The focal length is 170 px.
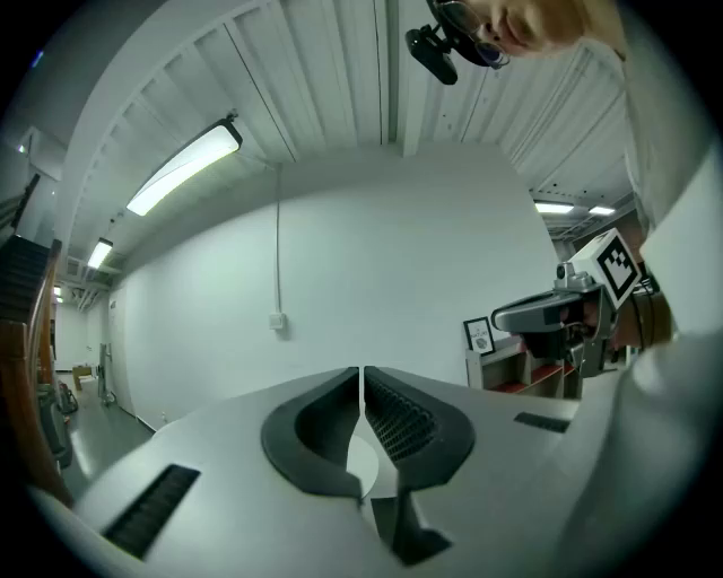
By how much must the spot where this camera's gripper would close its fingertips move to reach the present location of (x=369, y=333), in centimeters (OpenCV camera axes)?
(3.7, 14.2, 63.4)

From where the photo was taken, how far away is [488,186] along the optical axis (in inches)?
32.34

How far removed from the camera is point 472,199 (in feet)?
2.67

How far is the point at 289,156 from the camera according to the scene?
0.87m

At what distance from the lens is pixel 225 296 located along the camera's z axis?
81.1 cm

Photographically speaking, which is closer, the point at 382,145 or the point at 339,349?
the point at 339,349

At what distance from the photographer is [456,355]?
2.281ft

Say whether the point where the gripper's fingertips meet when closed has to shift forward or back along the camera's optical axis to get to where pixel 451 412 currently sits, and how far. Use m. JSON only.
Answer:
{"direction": "back", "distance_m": 0.053}

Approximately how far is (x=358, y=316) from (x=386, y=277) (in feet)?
0.73

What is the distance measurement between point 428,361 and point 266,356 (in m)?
0.78

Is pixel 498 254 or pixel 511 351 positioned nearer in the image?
pixel 511 351

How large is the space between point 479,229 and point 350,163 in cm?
84.4

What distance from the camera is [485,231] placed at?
2.561 feet

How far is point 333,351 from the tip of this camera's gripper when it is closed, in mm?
683

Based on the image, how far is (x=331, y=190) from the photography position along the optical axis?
2.873 feet

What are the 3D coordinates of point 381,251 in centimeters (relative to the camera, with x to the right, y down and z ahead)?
(10.3, -18.6, 79.9)

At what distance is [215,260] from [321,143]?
0.97 metres

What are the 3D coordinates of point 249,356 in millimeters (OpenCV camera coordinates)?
(-568, 342, 755)

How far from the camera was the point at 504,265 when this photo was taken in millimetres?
746

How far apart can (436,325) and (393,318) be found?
201 mm

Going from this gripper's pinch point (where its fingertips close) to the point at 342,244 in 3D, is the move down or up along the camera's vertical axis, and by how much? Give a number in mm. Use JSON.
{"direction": "up", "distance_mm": 278}

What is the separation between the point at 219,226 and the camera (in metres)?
0.88

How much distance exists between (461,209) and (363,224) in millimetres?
555

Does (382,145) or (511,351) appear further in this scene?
(382,145)

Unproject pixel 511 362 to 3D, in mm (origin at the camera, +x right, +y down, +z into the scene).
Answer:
(765, 370, 654)
